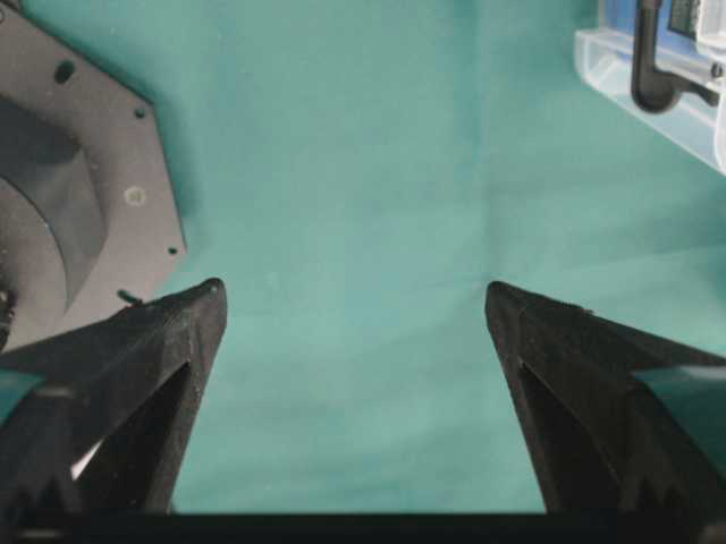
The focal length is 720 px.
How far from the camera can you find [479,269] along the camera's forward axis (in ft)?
1.526

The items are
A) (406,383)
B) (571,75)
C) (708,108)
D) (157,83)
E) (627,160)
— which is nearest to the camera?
(708,108)

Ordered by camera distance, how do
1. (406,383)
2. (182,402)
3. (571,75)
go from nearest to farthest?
1. (182,402)
2. (571,75)
3. (406,383)

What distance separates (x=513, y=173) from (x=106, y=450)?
351 mm

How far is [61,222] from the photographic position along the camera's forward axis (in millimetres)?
378

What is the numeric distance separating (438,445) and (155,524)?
0.470 m

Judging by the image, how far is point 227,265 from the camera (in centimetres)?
44.1

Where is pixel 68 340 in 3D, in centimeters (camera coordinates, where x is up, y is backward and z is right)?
(-1.2, -11.8, -4.6)

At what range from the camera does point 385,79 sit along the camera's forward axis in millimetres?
401

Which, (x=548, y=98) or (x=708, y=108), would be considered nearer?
(x=708, y=108)

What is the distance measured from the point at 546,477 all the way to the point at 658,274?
0.398 m

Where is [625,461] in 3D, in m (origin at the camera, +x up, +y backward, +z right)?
(-0.026, -0.096, 0.037)

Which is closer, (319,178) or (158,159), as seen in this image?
(158,159)

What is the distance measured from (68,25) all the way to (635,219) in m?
0.353

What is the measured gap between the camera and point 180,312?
136 millimetres

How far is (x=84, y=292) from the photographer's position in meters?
0.420

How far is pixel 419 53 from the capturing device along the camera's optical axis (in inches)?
15.62

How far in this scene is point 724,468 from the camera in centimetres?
8.9

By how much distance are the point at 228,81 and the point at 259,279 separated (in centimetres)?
12.3

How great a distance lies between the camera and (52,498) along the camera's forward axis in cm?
9.1

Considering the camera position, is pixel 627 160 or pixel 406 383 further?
pixel 406 383

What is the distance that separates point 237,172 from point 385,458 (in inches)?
9.60

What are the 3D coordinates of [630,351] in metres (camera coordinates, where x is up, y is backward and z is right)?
(-0.013, -0.110, 0.042)
